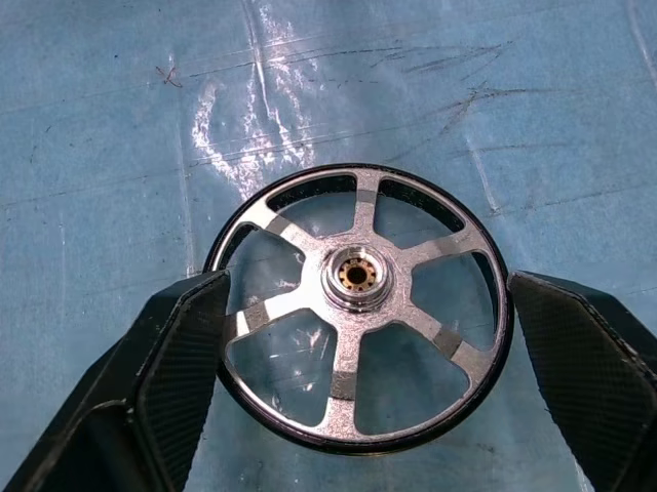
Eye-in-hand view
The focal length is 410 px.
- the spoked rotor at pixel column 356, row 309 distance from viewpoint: 10.5 centimeters
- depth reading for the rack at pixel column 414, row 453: Rack not visible
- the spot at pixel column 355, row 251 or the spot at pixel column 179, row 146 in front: The spot at pixel column 355, row 251
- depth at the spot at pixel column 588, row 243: 13.3 centimeters
